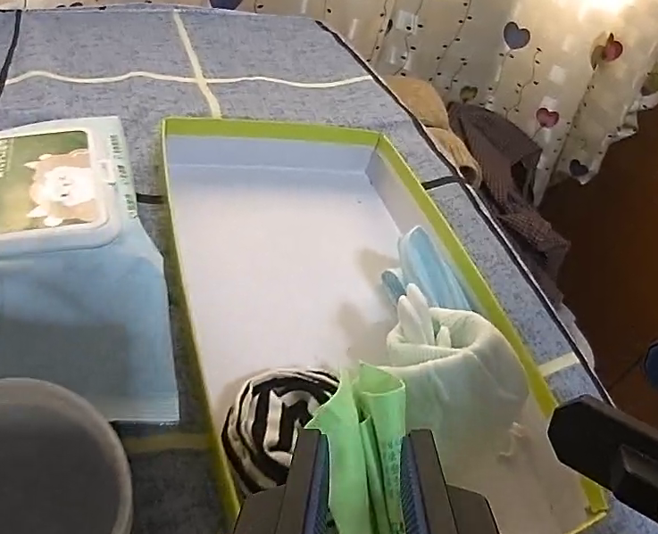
How much further away from here is the spot at pixel 541,242 than the spot at pixel 591,441?
About 65.5cm
Depth to the spot at pixel 587,1, please.
About 72.7cm
Estimate how far from the lens the spot at pixel 160,320 is.
About 18.8cm
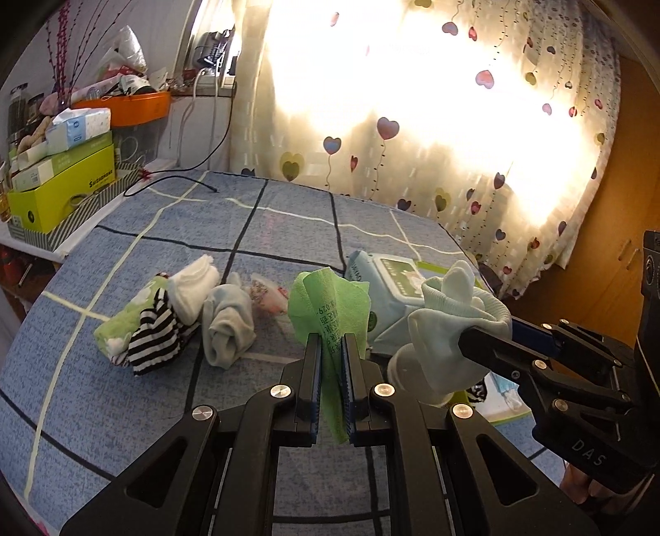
Depth to the spot at pixel 473,249, please.
About 89.9cm
Estimate how far from the lens the spot at pixel 433,150 is.
About 61.0cm
